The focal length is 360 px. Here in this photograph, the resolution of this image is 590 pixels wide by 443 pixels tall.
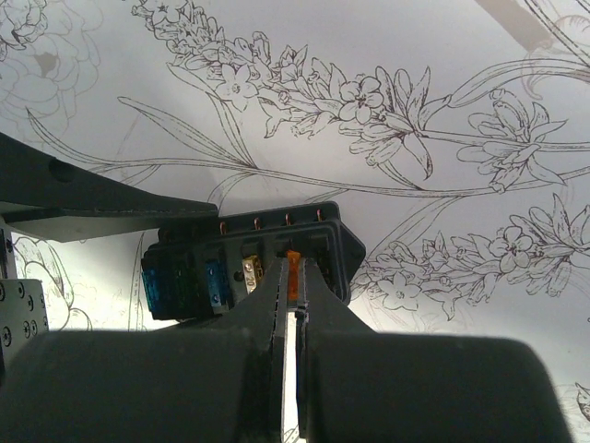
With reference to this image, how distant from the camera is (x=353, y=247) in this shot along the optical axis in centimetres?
17.3

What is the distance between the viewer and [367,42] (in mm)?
168

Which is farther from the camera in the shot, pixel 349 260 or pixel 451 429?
pixel 349 260

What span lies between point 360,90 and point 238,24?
6.8 centimetres

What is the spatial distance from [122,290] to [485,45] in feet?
0.732

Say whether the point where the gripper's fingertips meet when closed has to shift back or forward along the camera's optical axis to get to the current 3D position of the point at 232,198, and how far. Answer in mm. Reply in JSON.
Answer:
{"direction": "forward", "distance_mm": 39}

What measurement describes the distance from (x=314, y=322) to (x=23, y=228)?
104mm

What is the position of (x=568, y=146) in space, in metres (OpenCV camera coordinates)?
(0.122, -0.035, 0.162)

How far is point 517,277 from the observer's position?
0.173 m

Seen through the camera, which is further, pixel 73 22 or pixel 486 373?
pixel 73 22

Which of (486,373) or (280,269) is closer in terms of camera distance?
(486,373)

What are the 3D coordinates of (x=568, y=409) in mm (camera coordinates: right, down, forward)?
(134, 92, 178)

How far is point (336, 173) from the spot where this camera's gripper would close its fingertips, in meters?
0.058

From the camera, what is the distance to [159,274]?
16.7 centimetres

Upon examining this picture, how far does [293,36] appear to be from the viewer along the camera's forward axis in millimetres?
172

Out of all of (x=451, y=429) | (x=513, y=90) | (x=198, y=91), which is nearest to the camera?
(x=451, y=429)

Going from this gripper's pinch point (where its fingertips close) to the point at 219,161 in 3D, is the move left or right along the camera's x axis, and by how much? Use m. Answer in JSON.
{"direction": "left", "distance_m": 0.034}

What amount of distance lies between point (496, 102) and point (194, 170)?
0.488ft

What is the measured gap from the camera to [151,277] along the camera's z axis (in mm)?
167

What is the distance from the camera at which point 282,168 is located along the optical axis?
18.2cm

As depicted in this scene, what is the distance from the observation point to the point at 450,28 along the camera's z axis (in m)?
0.162

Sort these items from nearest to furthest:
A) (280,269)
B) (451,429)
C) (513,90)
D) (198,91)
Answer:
(451,429)
(280,269)
(513,90)
(198,91)

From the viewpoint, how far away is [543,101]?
16.1cm

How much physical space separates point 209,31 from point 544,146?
0.167 meters

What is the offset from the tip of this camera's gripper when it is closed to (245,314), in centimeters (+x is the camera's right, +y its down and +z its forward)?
(-0.7, 0.4, -6.2)

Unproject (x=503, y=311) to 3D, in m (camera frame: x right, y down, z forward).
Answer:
(0.101, 0.043, 0.176)

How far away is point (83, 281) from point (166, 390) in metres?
0.211
